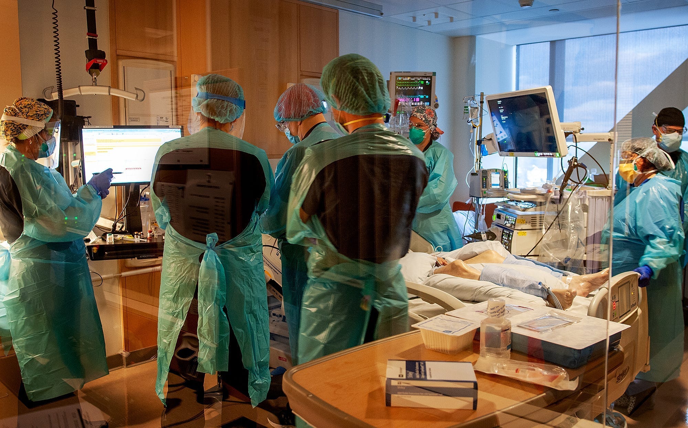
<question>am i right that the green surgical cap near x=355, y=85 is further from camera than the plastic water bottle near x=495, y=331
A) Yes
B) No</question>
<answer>A</answer>
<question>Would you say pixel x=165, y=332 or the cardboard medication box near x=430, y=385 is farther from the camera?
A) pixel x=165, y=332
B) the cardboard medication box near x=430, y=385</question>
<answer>A</answer>
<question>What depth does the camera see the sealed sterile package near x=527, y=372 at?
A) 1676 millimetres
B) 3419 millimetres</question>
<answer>A</answer>
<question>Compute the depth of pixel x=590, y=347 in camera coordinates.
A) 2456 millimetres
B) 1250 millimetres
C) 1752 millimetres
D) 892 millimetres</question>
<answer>C</answer>
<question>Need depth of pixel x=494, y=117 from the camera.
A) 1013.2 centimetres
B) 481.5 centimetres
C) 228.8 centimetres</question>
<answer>C</answer>
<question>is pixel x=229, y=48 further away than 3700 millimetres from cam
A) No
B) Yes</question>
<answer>A</answer>
